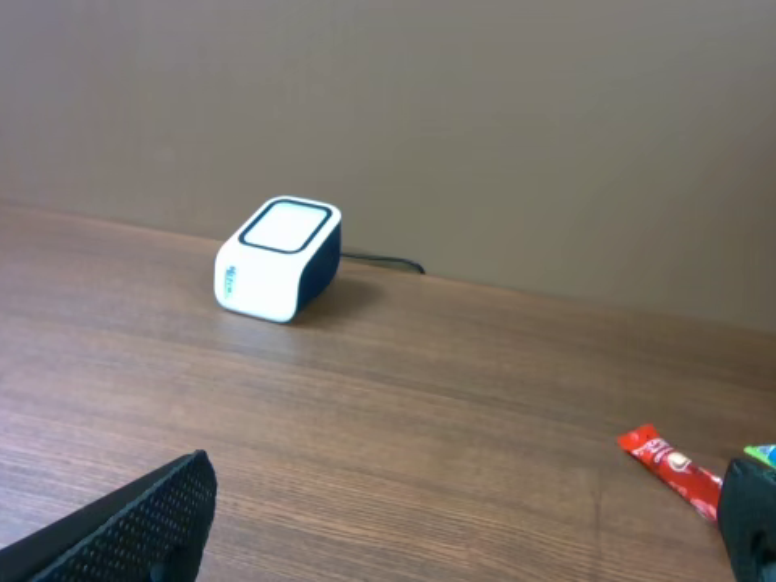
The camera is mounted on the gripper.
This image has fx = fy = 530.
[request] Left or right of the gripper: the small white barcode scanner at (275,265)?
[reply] Left.
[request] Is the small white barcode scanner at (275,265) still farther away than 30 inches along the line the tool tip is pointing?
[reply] No.
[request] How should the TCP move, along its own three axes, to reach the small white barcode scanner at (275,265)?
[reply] Left by 7.0 inches, down by 4.3 inches, forward by 14.6 inches.
